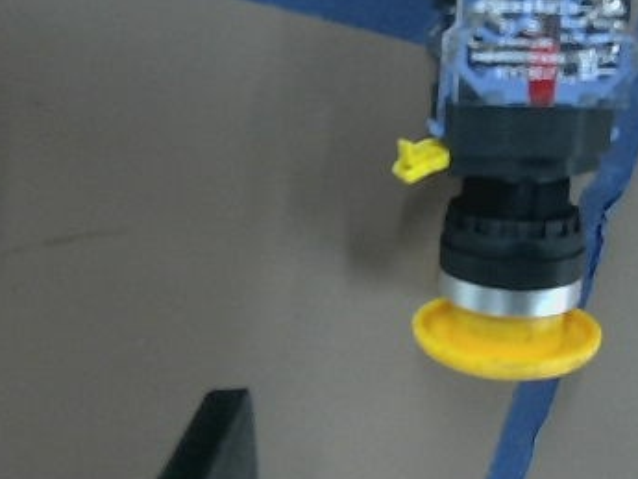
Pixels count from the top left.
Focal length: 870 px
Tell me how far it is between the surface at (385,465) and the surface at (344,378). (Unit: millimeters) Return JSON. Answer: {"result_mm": 27}
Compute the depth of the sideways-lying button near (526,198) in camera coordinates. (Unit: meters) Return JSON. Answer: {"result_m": 0.161}
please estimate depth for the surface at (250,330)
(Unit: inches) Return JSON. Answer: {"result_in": 8.0}
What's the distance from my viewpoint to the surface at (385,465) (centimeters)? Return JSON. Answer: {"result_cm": 21.7}
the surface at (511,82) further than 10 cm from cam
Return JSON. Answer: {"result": true}
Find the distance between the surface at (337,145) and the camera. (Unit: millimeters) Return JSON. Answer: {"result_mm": 188}
